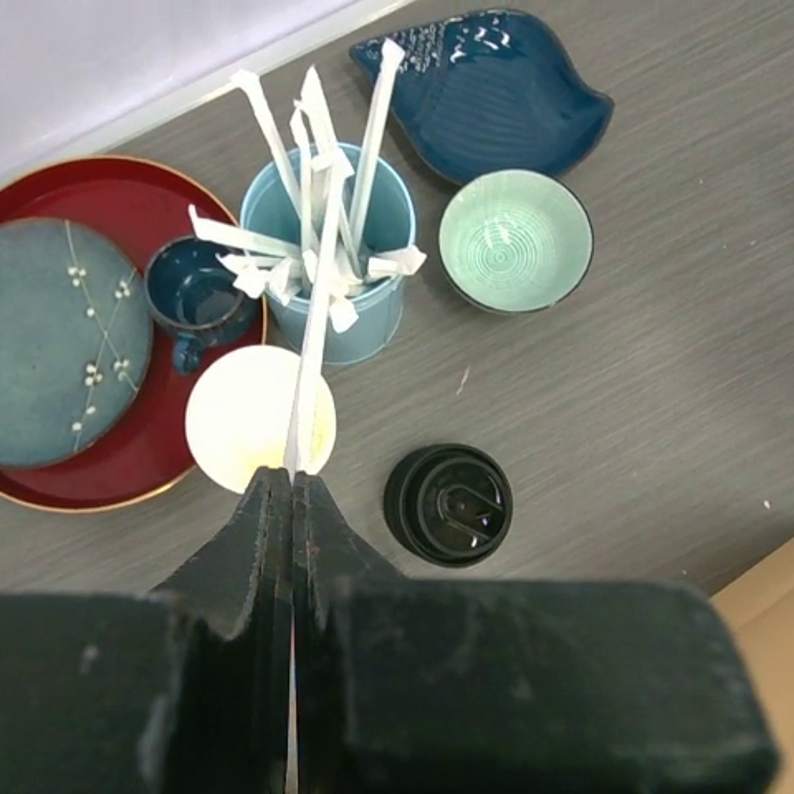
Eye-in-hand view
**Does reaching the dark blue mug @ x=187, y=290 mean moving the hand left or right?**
The answer is left.

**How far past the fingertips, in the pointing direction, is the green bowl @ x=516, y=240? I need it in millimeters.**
Approximately 338 millimeters.

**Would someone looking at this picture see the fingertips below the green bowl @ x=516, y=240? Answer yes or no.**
Yes.

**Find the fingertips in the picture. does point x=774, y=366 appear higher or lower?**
Point x=774, y=366 is higher in the picture.

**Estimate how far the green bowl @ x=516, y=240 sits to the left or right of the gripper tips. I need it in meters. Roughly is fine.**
Should be 0.17 meters to the right.

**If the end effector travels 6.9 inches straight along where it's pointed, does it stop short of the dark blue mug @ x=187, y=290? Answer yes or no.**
Yes

